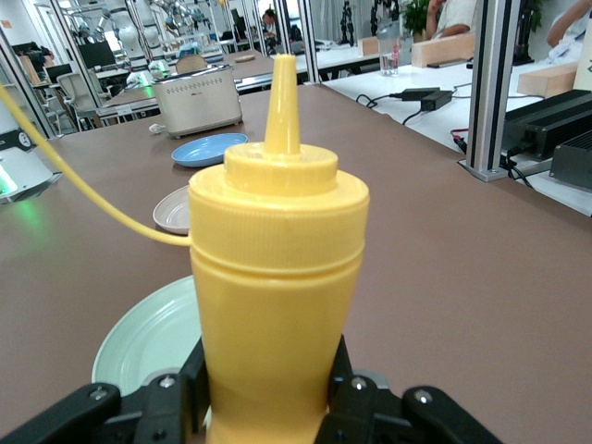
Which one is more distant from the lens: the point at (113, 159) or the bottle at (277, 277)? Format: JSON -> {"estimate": "point at (113, 159)"}
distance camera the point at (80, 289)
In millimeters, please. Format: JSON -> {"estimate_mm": 498}
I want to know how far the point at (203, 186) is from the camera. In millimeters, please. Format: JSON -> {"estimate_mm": 96}
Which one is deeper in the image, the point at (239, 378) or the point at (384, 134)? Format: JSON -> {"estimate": "point at (384, 134)"}
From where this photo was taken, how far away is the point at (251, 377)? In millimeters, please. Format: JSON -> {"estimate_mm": 111}
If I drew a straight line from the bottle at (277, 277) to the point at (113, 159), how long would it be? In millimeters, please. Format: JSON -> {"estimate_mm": 1132}
